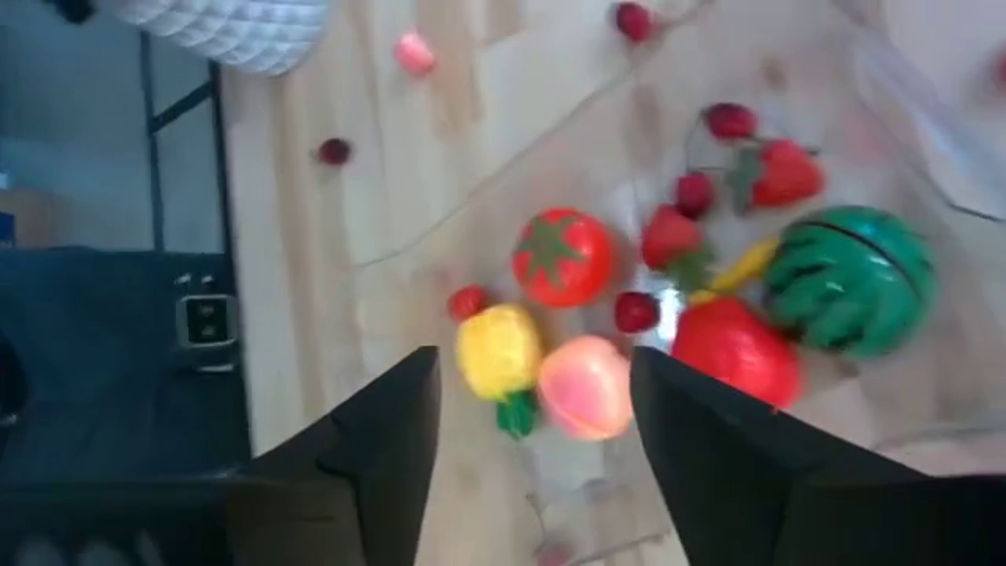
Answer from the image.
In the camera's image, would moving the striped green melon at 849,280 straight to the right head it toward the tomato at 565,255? no
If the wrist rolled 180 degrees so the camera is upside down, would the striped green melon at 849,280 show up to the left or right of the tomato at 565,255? left
